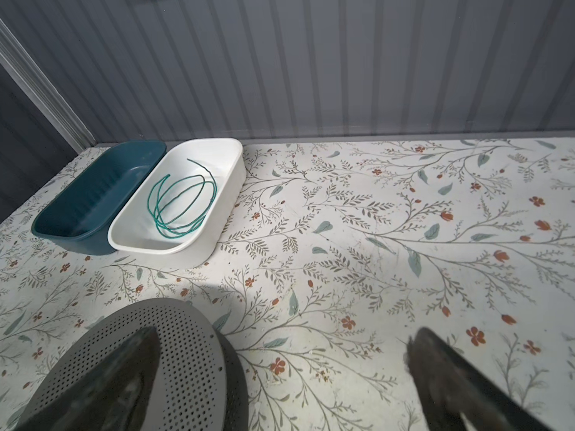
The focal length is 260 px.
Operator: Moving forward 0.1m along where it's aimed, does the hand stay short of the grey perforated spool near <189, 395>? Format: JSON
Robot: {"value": false}
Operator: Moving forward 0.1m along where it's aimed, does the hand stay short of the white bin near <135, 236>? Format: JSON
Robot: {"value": true}
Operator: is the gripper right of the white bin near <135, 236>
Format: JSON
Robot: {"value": true}
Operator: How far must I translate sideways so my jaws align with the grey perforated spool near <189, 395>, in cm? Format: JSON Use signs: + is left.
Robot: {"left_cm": 8.2}
